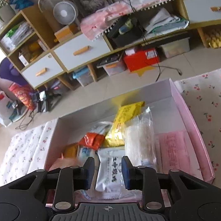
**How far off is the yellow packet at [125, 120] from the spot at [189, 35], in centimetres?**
About 93.2 cm, straight-line.

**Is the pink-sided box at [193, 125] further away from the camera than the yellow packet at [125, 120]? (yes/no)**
No.

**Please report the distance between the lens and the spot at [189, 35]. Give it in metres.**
Estimated at 0.843 m.

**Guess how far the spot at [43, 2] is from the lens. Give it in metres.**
I'd say 0.894 m.

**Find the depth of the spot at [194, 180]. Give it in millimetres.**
Around 69 mm.

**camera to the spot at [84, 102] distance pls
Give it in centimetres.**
107.7 cm.

